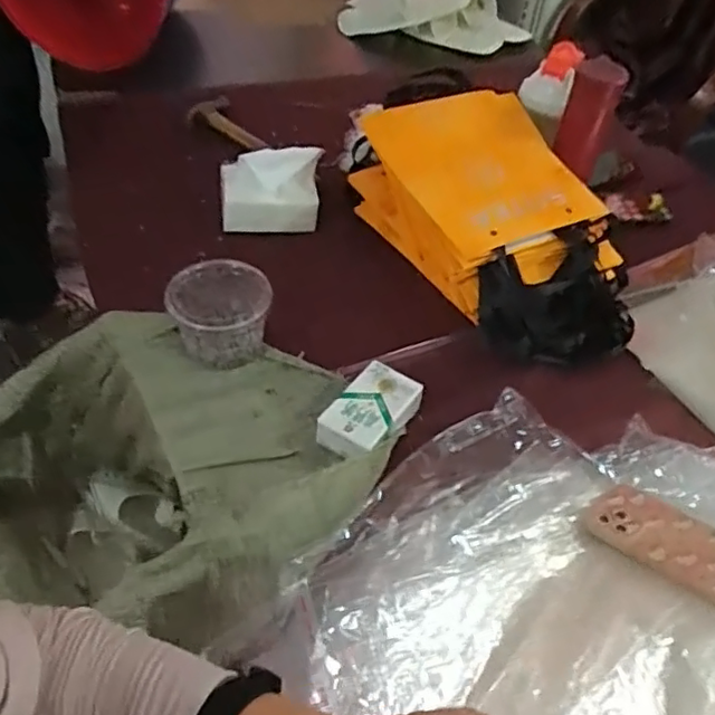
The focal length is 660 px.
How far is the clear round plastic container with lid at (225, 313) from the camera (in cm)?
76.2
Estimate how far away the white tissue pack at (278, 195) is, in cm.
92.9
